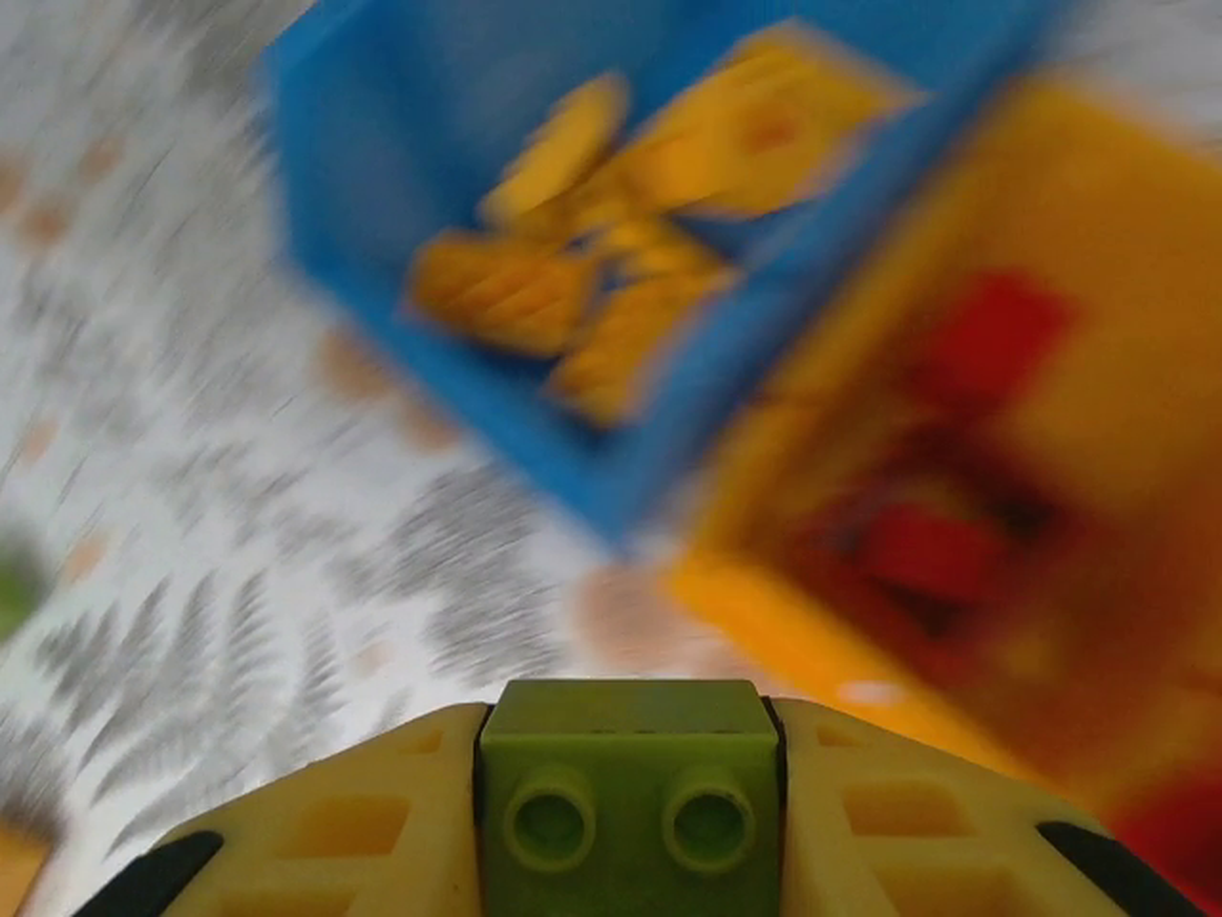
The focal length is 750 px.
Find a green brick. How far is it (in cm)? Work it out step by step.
Pixel: (631, 801)
Edge pixels: (482, 798), (779, 798)
Size in the image = 779 - 482 = 297 px
Physical size: about 3.0 cm
Depth = focal length * physical size / size in the image = 750 * 3.0 / 297 = 7.6 cm
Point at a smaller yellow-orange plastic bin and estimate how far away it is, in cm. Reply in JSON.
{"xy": [1072, 195], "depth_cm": 22.1}
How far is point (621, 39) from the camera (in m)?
0.283
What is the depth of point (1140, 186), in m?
0.204
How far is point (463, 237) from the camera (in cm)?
28.2
